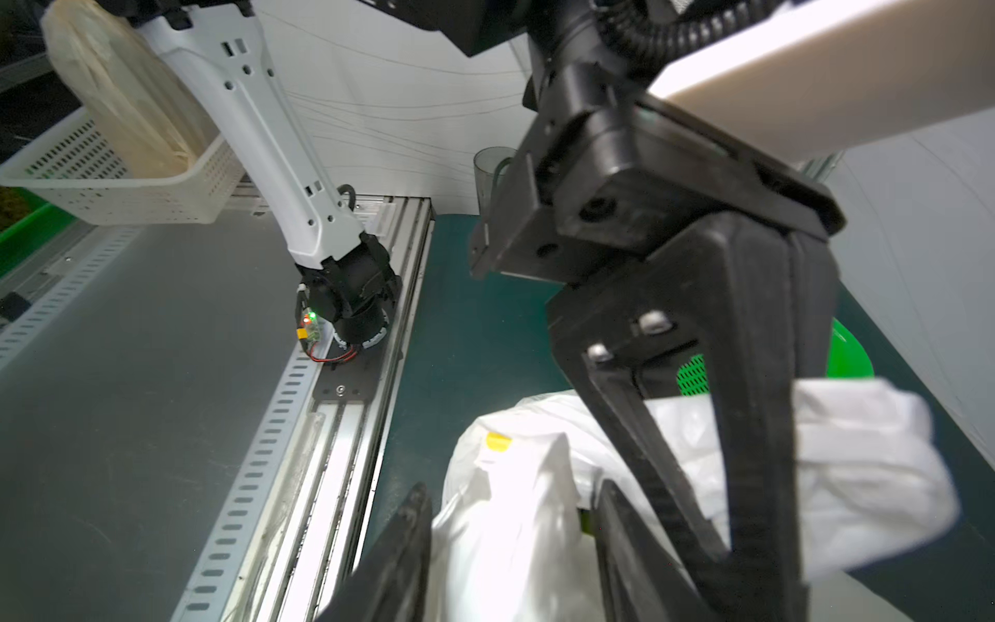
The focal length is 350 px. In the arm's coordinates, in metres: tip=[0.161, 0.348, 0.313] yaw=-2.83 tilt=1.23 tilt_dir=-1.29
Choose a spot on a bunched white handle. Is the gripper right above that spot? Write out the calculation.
Bunched white handle: at (872, 457)
Spot straight below the gripper: (511, 503)
Error right in the image ~ 0.061 m
Error up in the image ~ -0.004 m
Image right, in the arm's axes = (cos(yaw), sin(yaw)) = (cos(-2.83), sin(-2.83)) = (-0.952, -0.307)
Image up, in the arm's axes = (-sin(yaw), cos(yaw)) = (0.307, -0.952)
Move = error right * image right + error up * image up = 0.061 * (-0.952, -0.307) + (-0.004) * (0.307, -0.952) = (-0.059, -0.015) m
Target = tip + move = (0.161, 0.348) + (-0.059, -0.015) = (0.102, 0.333) m
Length of the move = sqrt((-0.059)**2 + (-0.015)**2) = 0.061 m
Lined up (within 0.02 m)? 0.061 >= 0.02, so no
